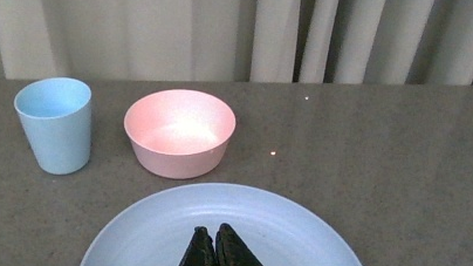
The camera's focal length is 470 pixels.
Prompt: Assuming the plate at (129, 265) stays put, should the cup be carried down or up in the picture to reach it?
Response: Down

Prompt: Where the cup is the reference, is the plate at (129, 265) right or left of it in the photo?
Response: Right

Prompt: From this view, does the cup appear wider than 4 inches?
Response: No

